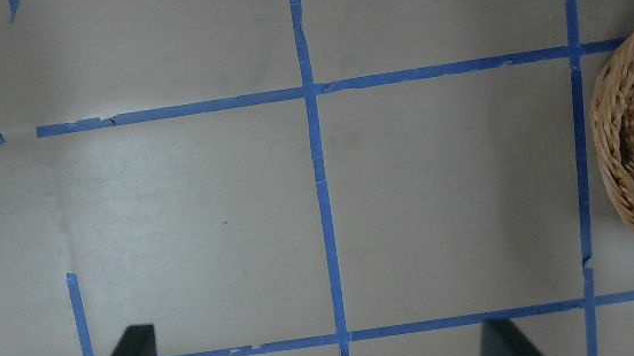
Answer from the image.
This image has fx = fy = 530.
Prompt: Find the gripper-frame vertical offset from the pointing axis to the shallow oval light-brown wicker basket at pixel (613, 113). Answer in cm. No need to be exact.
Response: up 5

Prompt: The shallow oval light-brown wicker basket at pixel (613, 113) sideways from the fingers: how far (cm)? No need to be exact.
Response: right 25

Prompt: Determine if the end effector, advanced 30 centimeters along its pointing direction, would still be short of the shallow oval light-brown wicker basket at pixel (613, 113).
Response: no

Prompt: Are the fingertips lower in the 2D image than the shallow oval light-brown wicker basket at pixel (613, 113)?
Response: yes

